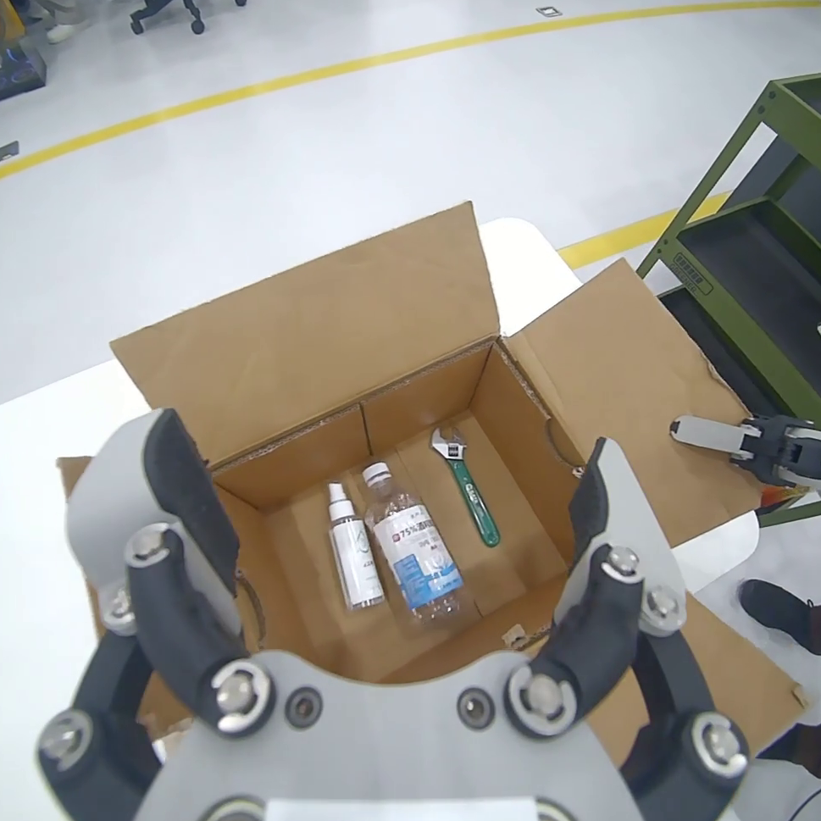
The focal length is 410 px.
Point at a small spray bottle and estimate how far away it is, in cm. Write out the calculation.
Pixel: (350, 549)
Edge pixels: (331, 482), (367, 607)
Size in the image = √((367 - 331)² + (607 - 482)²) = 130 px
Actual size ≈ 12.9 cm
Depth = focal length × actual size / size in the image = 410 × 12.9 / 130 = 40.7 cm
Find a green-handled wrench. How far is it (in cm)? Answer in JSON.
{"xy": [468, 483], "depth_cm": 44.4}
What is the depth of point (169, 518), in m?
0.09
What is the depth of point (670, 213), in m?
1.52
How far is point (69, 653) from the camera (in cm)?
41.5
